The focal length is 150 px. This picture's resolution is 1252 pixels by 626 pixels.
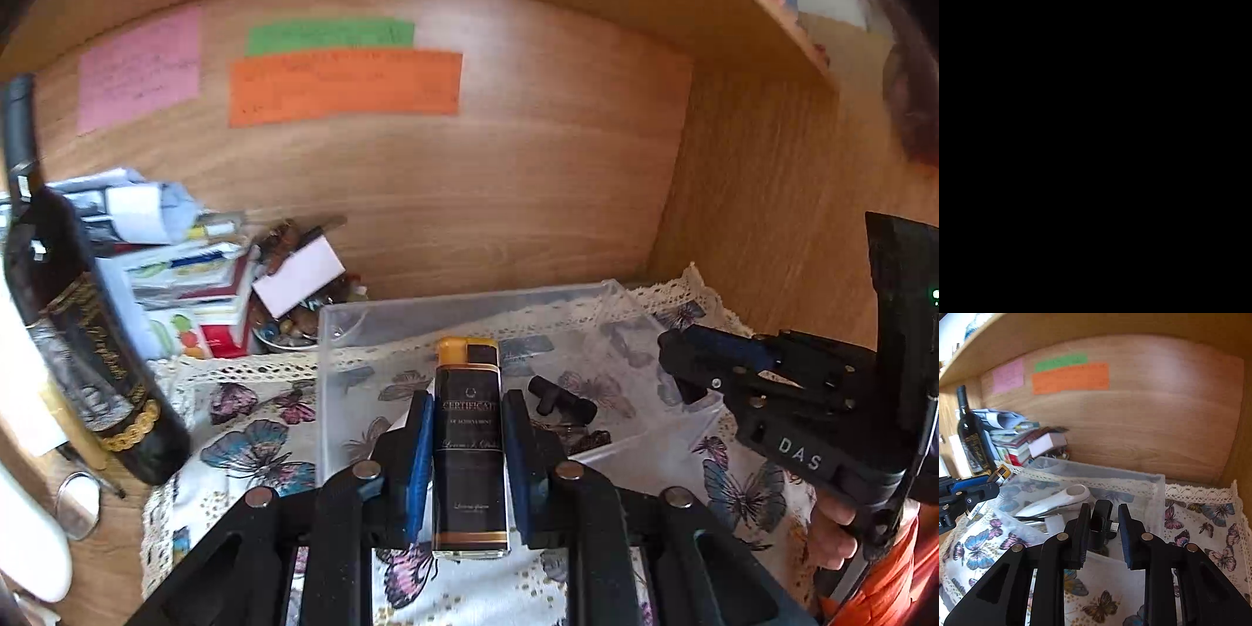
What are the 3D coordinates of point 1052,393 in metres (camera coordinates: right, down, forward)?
(-0.108, -0.192, 0.328)

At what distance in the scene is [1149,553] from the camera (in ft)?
0.215

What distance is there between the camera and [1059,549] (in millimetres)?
68

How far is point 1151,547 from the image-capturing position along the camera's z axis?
0.067m

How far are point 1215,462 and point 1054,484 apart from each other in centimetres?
40.3

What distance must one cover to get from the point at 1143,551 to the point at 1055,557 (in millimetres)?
47

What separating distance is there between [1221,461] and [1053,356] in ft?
1.592

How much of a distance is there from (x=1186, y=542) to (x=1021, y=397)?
1.702 feet

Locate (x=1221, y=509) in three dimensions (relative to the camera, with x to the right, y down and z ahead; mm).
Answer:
(259, 83, 215)

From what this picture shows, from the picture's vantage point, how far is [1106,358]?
25.0 centimetres

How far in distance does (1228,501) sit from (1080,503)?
0.318 meters

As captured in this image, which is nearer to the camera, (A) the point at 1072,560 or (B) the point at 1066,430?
(A) the point at 1072,560

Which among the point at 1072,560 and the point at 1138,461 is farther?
the point at 1138,461

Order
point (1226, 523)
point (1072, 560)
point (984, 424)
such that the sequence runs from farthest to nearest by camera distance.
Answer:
point (984, 424) > point (1226, 523) > point (1072, 560)

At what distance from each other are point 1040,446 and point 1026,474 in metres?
0.078

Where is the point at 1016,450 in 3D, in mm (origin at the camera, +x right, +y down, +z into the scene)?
(-190, -45, 321)

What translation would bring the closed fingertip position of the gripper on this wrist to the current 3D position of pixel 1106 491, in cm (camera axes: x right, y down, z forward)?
(1.5, 0.8, 18.0)

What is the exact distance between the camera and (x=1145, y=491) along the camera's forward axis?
294 mm

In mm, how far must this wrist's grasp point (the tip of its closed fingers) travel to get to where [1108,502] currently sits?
11

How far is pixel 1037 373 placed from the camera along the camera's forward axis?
0.305 m

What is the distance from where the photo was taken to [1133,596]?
134 millimetres

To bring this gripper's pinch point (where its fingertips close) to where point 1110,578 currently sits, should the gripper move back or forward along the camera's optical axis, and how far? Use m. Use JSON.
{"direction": "forward", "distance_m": 0.032}

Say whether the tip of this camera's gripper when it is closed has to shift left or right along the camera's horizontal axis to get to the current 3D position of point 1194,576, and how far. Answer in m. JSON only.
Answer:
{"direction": "right", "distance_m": 0.036}

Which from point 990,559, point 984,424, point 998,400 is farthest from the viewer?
point 998,400

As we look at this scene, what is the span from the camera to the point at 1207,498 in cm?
24.5

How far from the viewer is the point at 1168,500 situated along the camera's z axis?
0.270m
